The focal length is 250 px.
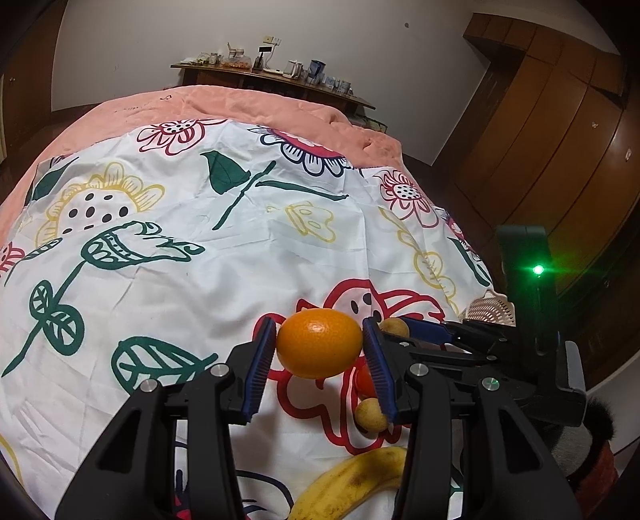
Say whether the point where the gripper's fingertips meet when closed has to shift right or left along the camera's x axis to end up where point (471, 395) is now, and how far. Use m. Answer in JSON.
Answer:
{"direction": "right", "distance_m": 0.055}

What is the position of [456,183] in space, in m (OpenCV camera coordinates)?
(1.379, -0.789, 2.086)

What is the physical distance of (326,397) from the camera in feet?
0.506

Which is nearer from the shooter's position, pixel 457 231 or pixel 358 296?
pixel 358 296

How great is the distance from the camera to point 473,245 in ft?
6.145

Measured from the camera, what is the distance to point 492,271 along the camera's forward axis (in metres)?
1.653

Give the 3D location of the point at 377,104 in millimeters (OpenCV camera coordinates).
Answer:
(702, -1888, 2440)

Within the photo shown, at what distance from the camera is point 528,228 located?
0.279ft

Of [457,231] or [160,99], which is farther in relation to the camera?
[160,99]

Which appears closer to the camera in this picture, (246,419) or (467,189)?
(246,419)

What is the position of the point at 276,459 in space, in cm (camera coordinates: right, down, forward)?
(-2.4, 11.2, 10.5)

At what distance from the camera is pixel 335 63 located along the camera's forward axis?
2.013 metres

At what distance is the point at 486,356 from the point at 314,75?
2592 millimetres

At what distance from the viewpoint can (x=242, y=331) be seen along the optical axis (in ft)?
0.521

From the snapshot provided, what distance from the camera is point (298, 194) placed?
1.030 feet

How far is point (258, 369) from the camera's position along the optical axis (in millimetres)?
86

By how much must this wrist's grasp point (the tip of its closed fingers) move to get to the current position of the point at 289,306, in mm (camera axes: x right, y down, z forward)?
(-22, -1, 58)

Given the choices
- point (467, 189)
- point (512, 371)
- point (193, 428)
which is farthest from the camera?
point (467, 189)

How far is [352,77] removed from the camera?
214.9 cm

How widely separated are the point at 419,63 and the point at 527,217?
7.067 ft

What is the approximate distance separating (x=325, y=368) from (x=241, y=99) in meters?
1.006

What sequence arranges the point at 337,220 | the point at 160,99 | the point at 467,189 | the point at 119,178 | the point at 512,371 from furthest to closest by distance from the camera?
1. the point at 467,189
2. the point at 160,99
3. the point at 119,178
4. the point at 337,220
5. the point at 512,371

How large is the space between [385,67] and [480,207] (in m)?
1.868

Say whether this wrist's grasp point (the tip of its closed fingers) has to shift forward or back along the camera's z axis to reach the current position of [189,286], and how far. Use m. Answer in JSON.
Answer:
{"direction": "forward", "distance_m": 0.025}

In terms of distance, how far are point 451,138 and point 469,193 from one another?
1441mm

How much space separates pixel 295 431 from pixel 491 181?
7.618 feet

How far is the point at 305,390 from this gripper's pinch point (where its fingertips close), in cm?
5.6
